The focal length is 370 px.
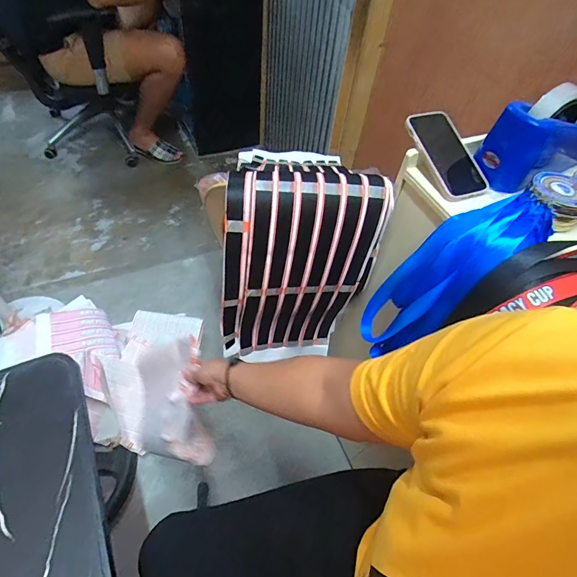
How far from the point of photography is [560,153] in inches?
23.21

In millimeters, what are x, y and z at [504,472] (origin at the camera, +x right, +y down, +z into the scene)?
(116, 99, 200)

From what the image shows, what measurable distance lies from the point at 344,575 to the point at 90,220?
63.36 inches

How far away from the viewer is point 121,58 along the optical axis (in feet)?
5.247

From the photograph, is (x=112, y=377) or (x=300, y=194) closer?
(x=300, y=194)

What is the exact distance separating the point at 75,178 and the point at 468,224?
6.227ft

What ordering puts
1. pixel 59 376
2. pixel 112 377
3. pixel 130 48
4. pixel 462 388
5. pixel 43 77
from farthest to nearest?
pixel 43 77
pixel 130 48
pixel 112 377
pixel 59 376
pixel 462 388

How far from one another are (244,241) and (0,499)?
0.419m

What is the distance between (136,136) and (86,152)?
0.260 m

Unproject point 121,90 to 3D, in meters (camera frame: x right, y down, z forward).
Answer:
(-0.767, -0.910, 1.705)

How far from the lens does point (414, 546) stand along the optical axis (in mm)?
231

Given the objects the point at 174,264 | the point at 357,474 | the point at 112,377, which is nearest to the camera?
the point at 357,474

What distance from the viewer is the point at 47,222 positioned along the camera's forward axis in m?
1.623

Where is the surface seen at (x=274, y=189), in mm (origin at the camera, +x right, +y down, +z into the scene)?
(-21, -148, 557)

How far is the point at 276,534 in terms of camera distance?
0.499 m

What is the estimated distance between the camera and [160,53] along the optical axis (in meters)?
1.617

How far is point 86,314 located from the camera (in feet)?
3.832

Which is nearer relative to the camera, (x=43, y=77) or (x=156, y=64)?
(x=156, y=64)

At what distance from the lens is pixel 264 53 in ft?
5.619

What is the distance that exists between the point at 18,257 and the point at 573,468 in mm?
1756

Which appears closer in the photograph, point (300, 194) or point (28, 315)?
point (300, 194)

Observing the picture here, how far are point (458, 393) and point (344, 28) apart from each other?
130.1cm

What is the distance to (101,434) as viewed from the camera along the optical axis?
1.019m
